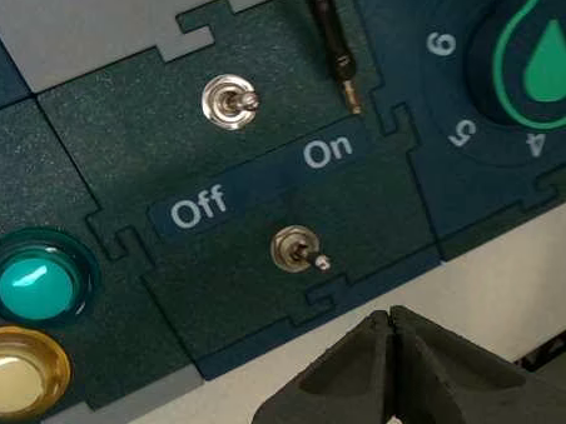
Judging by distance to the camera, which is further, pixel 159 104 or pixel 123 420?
pixel 123 420

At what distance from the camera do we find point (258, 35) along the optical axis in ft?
0.566

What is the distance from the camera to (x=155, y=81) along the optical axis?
0.561 feet

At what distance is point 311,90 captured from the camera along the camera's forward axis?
0.180 meters

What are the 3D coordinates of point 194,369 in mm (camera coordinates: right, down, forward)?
(-31, 57, 197)

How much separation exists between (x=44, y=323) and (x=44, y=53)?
0.081 meters

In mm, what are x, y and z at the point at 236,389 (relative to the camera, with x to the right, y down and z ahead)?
(-25, 99, 302)

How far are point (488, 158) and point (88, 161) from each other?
0.137 metres

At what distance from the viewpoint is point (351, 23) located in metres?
0.176

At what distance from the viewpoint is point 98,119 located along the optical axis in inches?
6.73

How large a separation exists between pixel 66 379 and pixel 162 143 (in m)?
0.086

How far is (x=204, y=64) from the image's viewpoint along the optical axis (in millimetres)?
172

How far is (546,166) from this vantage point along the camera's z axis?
202 millimetres

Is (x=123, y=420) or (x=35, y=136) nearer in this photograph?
(x=35, y=136)

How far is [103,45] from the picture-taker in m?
0.166

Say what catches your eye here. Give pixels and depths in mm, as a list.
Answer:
- top switch (231,101): 175 mm
- bottom switch (299,248): 190 mm

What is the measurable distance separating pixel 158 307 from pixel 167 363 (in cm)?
2.2
